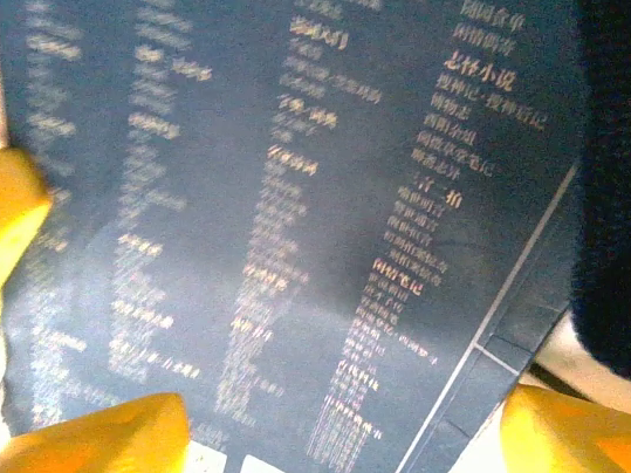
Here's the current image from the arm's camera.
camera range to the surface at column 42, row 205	113mm
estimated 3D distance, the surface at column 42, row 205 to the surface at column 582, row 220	116mm
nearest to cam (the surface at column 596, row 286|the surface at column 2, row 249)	the surface at column 596, row 286
